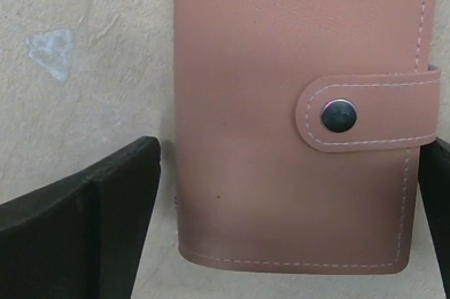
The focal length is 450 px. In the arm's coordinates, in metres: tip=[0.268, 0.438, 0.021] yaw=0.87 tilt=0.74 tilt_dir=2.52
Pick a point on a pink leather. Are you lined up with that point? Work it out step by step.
Pink leather: pixel (302, 12)
Where the gripper would land if lowered vertically: (287, 146)
Offset right in the picture ≈ 0.006 m
Offset up in the picture ≈ 0.043 m
Picture right, in the arm's axes = (cos(yaw), sin(yaw)) = (cos(0.87), sin(0.87)) = (0.645, 0.764)
Picture up, in the arm's axes = (-sin(yaw), cos(yaw)) = (-0.764, 0.645)
Move = offset right * picture right + offset up * picture up = 0.006 * (0.645, 0.764) + 0.043 * (-0.764, 0.645) = (-0.029, 0.032) m
Goal = tip + move = (0.268, 0.438) + (-0.029, 0.032) = (0.239, 0.470) m
Distance to move = sqrt((-0.029)^2 + 0.032^2) = 0.043 m
Lined up (within 0.02 m)? 0.043 >= 0.02, so no
